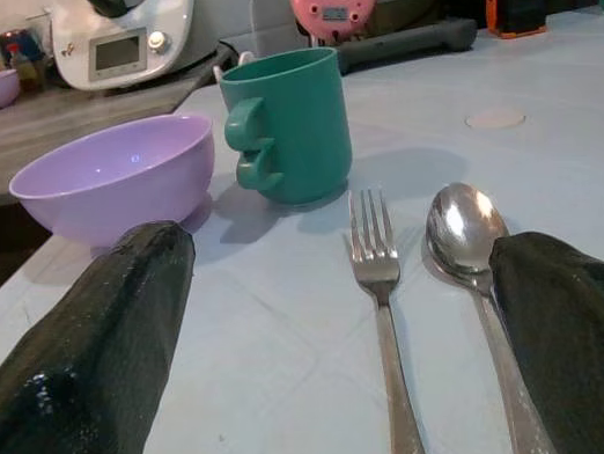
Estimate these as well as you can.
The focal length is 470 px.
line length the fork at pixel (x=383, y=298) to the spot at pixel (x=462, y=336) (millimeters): 41
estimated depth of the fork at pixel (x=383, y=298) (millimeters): 224
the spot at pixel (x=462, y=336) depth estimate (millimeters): 198
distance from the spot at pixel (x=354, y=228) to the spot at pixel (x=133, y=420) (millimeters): 209
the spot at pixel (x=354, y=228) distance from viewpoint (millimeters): 272
